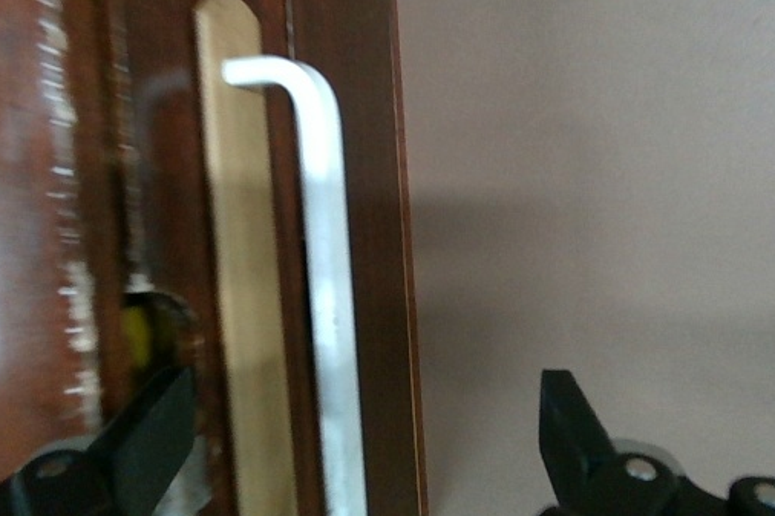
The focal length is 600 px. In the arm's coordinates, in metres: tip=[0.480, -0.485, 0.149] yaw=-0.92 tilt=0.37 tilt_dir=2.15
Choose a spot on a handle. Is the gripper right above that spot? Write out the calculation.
Handle: at (314, 101)
Where the gripper would land: (496, 273)
Error right in the picture ≈ -0.017 m
Error up in the picture ≈ 0.083 m
Picture right, in the arm's axes = (cos(yaw), sin(yaw)) = (cos(-0.92), sin(-0.92)) = (0.606, -0.796)
Picture up, in the arm's axes = (-sin(yaw), cos(yaw)) = (0.796, 0.606)
Move = error right × picture right + error up × picture up = -0.017 × (0.606, -0.796) + 0.083 × (0.796, 0.606) = (0.056, 0.064) m
New position = tip + move = (0.480, -0.485) + (0.056, 0.064) = (0.536, -0.421) m
Length of the move = √(0.056² + 0.064²) = 0.085 m
Lined up (within 0.02 m)? 0.085 ≥ 0.02, so no
